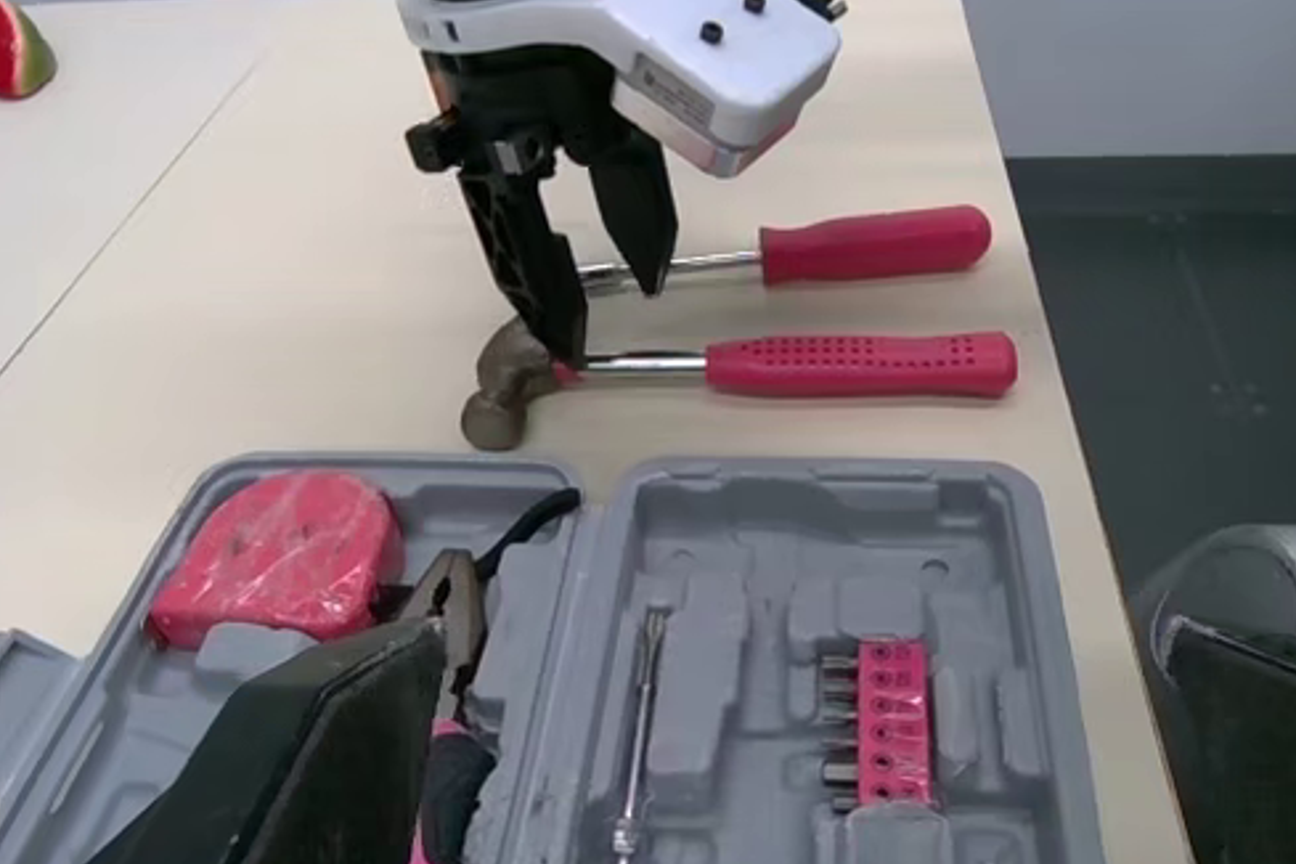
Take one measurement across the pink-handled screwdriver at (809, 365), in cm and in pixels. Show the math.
Actual size ≈ 14.4 cm
Edges: (587, 365), (1016, 365)
Size in pixels = 1016 - 587 = 429 px
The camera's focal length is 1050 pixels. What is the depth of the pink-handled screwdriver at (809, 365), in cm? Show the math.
Distance from the camera = focal length * actual size / size in pixels = 1050 * 14.4 / 429 = 35.2 cm
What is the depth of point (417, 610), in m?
0.272
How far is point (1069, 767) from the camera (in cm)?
22.7
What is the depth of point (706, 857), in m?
0.235
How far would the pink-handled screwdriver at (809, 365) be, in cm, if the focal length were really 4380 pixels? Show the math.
Distance from the camera = focal length * actual size / size in pixels = 4380 * 14.4 / 429 = 147.0 cm
